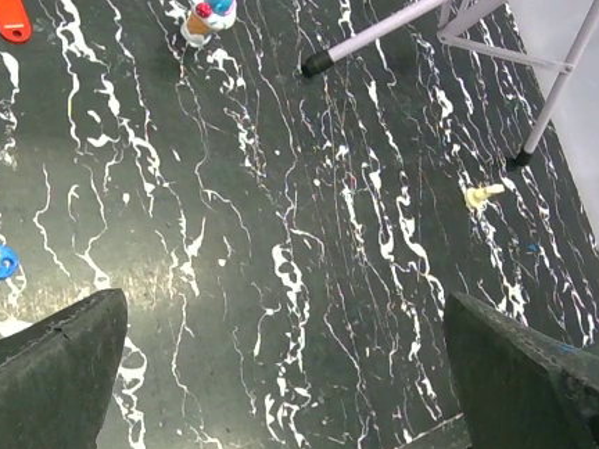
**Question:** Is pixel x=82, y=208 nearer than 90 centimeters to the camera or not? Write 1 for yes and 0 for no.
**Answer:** 1

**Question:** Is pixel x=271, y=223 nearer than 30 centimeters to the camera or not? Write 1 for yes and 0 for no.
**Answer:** 0

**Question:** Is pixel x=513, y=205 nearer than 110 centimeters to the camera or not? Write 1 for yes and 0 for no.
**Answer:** 1

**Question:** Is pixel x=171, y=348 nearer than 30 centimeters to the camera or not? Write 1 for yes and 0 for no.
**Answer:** 0

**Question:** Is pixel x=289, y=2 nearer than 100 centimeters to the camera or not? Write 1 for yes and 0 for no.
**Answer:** 1

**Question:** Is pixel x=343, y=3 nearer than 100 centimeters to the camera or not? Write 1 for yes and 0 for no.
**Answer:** 1

